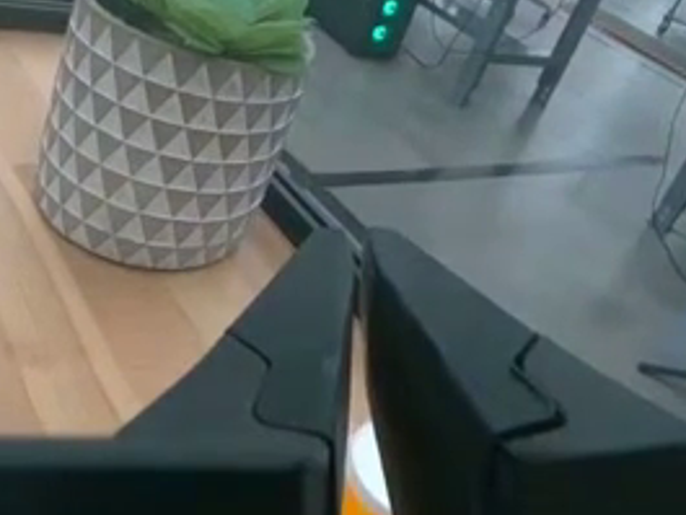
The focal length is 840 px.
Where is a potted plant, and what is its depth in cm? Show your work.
Pixel: (190, 50)
Opposite edges: (65, 41), (298, 92)
Size in pixels = √((298 - 65)² + (92 - 41)²) = 239 px
Real size ≈ 12.2 cm
Distance = focal length × real size / size in pixels = 840 × 12.2 / 239 = 42.9 cm
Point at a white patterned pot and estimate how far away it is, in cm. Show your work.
Pixel: (161, 143)
Opposite edges: (53, 105), (265, 186)
Size in pixels = √((265 - 53)² + (186 - 105)²) = 227 px
Real size ≈ 12.1 cm
Distance = focal length × real size / size in pixels = 840 × 12.1 / 227 = 44.8 cm
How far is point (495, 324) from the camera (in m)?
0.077
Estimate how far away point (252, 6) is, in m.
0.406
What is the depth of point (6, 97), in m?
0.567
